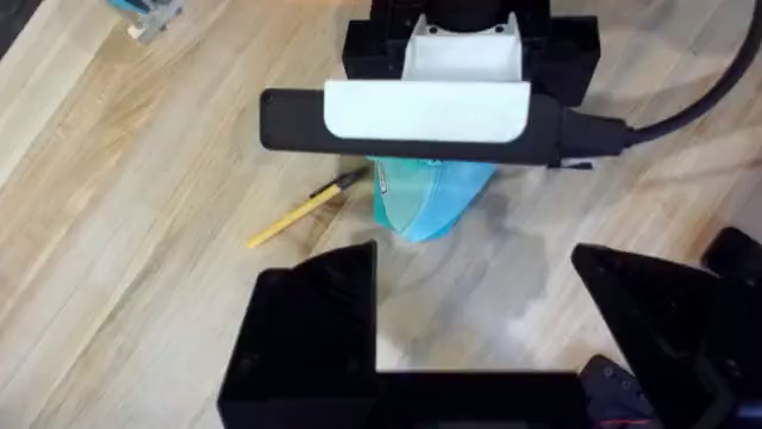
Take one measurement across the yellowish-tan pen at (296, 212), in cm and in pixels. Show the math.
Real size: about 14.6 cm
Endpoints: (247, 244), (366, 167)
Size in pixels = sqrt((366 - 247)^2 + (244 - 167)^2) = 142 px
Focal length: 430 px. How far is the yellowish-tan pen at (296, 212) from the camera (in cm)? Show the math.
Depth = focal length * real size / size in pixels = 430 * 14.6 / 142 = 44.2 cm
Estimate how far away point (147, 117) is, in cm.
46.6
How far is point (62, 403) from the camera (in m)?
0.458
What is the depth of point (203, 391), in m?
0.448
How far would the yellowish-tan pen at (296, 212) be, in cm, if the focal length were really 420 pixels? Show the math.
Depth = focal length * real size / size in pixels = 420 * 14.6 / 142 = 43.2 cm
